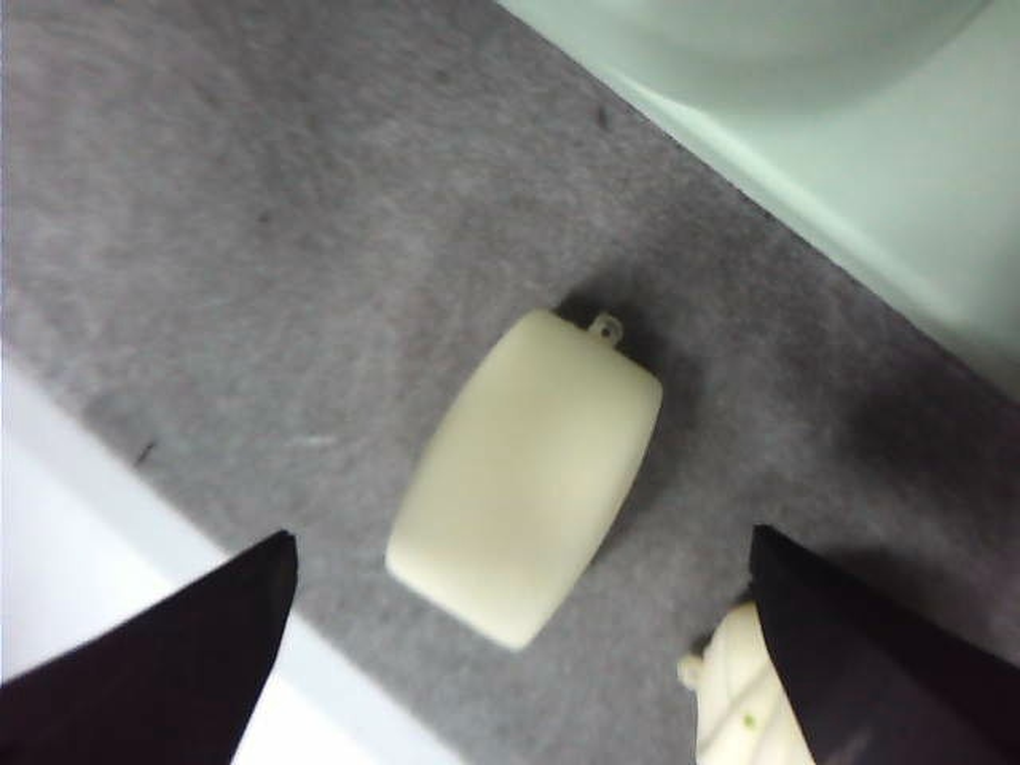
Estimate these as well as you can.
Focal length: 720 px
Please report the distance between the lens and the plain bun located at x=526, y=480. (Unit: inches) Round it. 5 inches
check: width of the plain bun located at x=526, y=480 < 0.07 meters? yep
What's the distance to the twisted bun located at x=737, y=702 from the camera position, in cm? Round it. 14 centimeters
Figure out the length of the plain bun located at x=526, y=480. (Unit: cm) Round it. 7 centimeters
